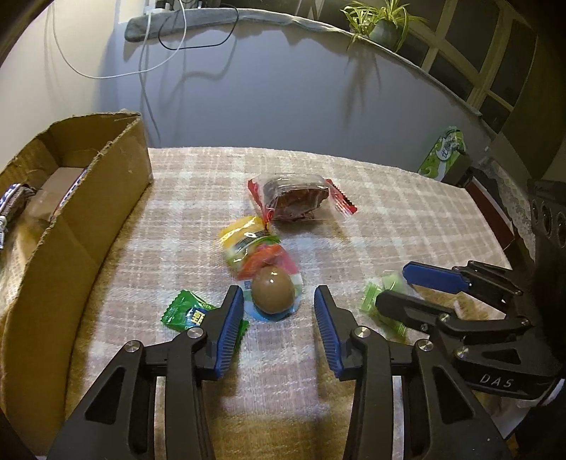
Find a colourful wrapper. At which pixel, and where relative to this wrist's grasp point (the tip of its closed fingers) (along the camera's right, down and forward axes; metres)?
[253, 248], offset (-0.015, -0.027, -0.003)

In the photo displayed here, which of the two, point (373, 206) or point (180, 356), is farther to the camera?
point (373, 206)

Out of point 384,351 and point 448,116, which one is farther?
point 448,116

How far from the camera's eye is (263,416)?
0.087 metres

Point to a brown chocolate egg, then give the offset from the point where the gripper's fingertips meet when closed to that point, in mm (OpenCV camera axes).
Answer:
(272,290), offset (-3, -4, -13)

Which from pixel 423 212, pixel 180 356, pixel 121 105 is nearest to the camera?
pixel 180 356

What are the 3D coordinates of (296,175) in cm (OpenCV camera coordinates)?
(1.3, -4.3, 15.5)

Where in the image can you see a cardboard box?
[88,212]

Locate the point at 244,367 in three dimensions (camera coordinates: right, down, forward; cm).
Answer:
(-1.9, 7.3, 10.3)

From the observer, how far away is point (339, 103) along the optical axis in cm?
55.2

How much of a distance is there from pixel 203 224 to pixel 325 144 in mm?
629

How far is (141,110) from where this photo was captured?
46.7cm

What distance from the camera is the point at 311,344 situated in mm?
119

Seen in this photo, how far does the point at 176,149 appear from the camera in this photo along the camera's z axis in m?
0.204

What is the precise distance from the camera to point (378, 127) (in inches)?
24.58

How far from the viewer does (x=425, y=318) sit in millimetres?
97

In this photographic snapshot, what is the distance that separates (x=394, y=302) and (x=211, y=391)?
12.0cm

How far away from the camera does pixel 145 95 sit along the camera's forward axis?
1.424ft

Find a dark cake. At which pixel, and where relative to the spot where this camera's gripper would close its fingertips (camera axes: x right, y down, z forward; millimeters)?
(297, 200), offset (13, -58, 18)

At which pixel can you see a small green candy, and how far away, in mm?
[188, 313], 110 mm

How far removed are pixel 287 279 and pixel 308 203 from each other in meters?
0.060

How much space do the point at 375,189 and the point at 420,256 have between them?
0.093 meters
